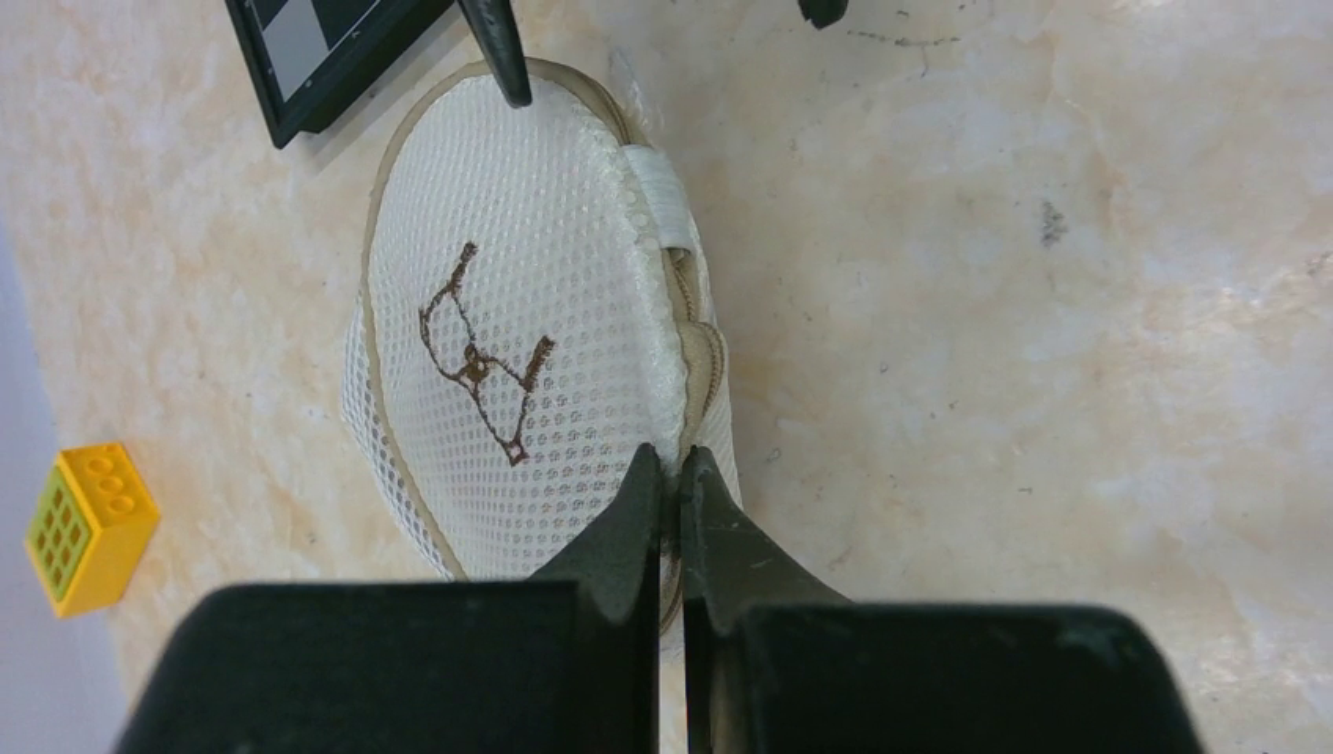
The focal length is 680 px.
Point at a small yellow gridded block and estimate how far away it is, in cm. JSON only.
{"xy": [95, 522], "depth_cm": 40.1}
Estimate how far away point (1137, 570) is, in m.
0.179
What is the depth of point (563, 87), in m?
0.149
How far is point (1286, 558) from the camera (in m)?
0.165
